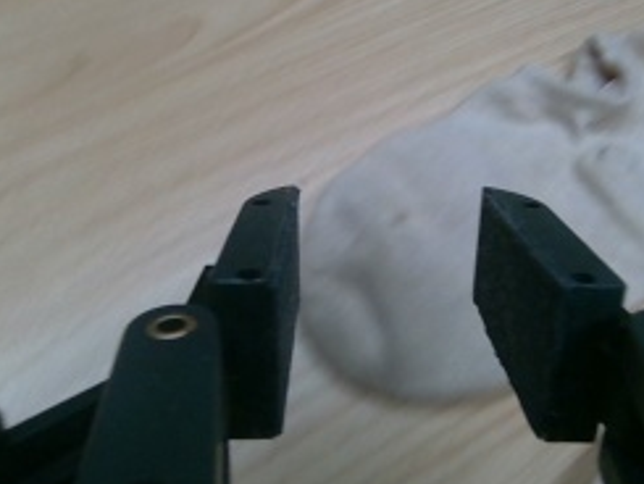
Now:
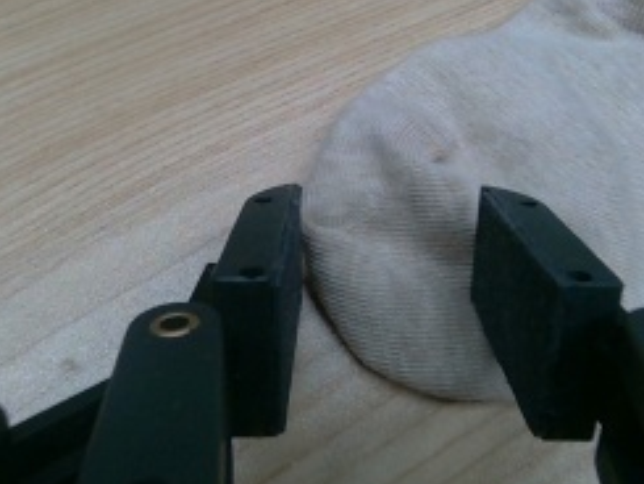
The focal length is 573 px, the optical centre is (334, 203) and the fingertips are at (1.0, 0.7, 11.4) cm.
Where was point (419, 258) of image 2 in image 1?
[383, 305]
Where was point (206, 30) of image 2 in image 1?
[215, 119]
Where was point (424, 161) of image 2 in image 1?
[387, 226]
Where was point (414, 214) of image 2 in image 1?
[374, 271]
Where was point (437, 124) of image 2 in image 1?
[397, 197]
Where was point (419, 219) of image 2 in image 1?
[378, 275]
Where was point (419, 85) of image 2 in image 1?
[383, 165]
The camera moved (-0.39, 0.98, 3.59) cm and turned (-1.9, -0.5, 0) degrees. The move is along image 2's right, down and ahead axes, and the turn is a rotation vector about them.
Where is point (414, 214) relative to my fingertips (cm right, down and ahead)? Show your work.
In image 1: (374, 271)
Lens distortion: small
With the camera's turn undone = (374, 271) rotated by (1.9, 0.5, 0) degrees = (379, 252)
Parallax in y = 252 - 214 = 38 px
Pixels from centre = 252 - 203 = 49 px
Depth = (focal length * move down - pixels from centre * move ahead) / parallax = (573 * 0.98 - 49 * 3.59) / 38 = (561.54 - 175.91) / 38 = 385.63 / 38 = 10.1 cm
Right of the camera = (x - centre x) * depth / focal length = (414 - 334) * 10.1 / 573 = 1.4 cm
Down from the camera = (y - centre y) * depth / focal length = (214 - 203) * 10.1 / 573 = 0.2 cm
Offset = (right, down, depth) - fingertips = (1.4, 0.2, 10.1) - (1.0, 0.7, 11.4) = (0.4, -0.5, -1.3) cm
Would the fingertips close on that exact spot? yes
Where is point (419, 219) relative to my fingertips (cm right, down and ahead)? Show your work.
In image 1: (378, 275)
Lens distortion: small
With the camera's turn undone = (378, 275) rotated by (1.9, 0.5, 0) degrees = (383, 256)
Parallax in y = 256 - 219 = 37 px
Pixels from centre = 256 - 203 = 53 px
Depth = (focal length * move down - pixels from centre * move ahead) / parallax = (573 * 0.98 - 53 * 3.59) / 37 = (561.54 - 190.27) / 37 = 371.27 / 37 = 10.0 cm
Right of the camera = (x - centre x) * depth / focal length = (419 - 334) * 10.0 / 573 = 1.5 cm
Down from the camera = (y - centre y) * depth / focal length = (219 - 203) * 10.0 / 573 = 0.3 cm
Offset = (right, down, depth) - fingertips = (1.5, 0.3, 10.0) - (1.0, 0.7, 11.4) = (0.5, -0.4, -1.4) cm
Would the fingertips close on that exact spot? yes
